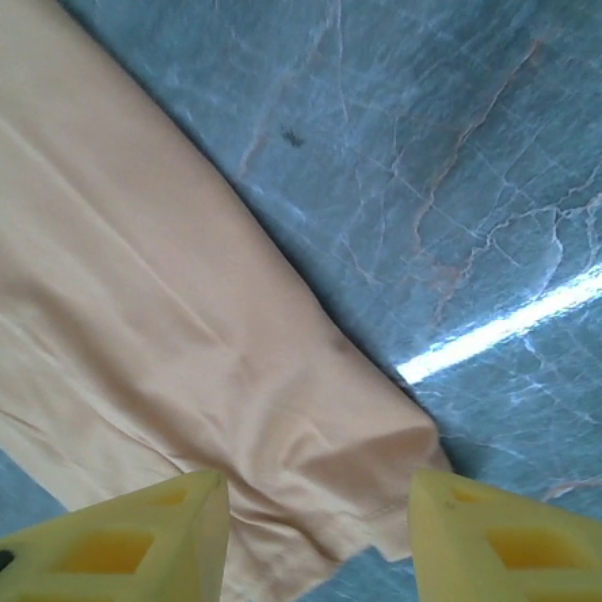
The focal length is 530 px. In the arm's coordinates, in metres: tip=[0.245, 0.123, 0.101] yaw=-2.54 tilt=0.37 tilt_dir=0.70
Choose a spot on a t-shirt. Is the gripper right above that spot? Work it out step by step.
T-shirt: pixel (136, 326)
Spot straight below the gripper: (416, 284)
Gap right in the picture ≈ -0.108 m
Gap up in the picture ≈ -0.036 m
Picture right, in the arm's axes = (cos(yaw), sin(yaw)) = (cos(-2.54), sin(-2.54)) = (-0.824, -0.566)
Picture up, in the arm's axes = (-sin(yaw), cos(yaw)) = (0.566, -0.824)
Move = gap right · picture right + gap up · picture up = -0.108 · (-0.824, -0.566) + (-0.036) · (0.566, -0.824) = (0.069, 0.091) m
Goal = tip + move = (0.245, 0.123) + (0.069, 0.091) = (0.314, 0.214) m
Distance to move = √(0.069² + 0.091²) = 0.114 m
Lined up (within 0.02 m)? 0.114 ≥ 0.02, so no
